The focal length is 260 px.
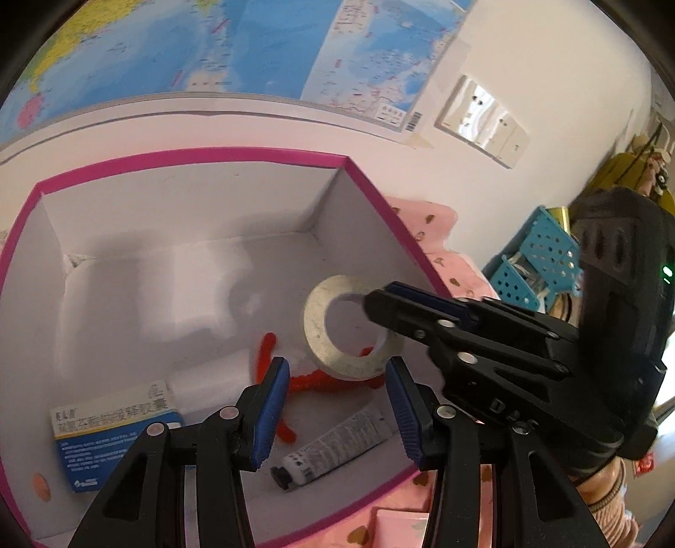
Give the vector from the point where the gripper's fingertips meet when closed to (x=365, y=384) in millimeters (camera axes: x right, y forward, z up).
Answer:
(23, 79, -41)

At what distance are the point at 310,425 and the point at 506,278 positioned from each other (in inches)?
30.84

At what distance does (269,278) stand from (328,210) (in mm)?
91

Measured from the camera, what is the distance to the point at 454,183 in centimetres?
36.5

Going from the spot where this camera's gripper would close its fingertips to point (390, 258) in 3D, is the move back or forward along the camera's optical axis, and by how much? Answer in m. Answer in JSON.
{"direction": "forward", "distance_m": 0.067}

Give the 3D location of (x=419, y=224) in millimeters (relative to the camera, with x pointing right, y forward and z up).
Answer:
(124, 372, 107)

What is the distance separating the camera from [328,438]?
0.542 feet

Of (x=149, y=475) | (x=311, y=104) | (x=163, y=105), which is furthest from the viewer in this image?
(x=311, y=104)

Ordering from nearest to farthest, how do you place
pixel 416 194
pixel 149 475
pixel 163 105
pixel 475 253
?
1. pixel 149 475
2. pixel 163 105
3. pixel 416 194
4. pixel 475 253

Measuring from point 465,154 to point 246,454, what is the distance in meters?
0.420

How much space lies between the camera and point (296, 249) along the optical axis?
0.873ft

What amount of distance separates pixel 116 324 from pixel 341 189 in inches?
9.24

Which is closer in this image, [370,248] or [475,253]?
[370,248]

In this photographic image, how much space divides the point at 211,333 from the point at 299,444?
0.108 meters

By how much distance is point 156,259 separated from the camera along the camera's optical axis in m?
0.197

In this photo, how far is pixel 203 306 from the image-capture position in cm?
19.6

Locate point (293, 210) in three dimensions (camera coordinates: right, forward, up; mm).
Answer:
(-45, 249, 84)

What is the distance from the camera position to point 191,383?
6.31 inches

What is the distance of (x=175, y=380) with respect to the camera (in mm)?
156

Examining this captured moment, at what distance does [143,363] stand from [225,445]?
0.144 m

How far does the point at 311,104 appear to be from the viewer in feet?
0.639

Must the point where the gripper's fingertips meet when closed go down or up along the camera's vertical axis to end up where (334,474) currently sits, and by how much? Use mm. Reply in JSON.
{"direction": "down", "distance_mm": 83}

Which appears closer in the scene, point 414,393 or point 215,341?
point 414,393

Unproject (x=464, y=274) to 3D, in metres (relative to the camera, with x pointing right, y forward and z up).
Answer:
(0.205, 0.385, 0.033)

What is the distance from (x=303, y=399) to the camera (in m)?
0.187

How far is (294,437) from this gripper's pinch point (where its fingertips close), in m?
0.083

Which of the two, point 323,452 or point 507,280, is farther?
point 507,280
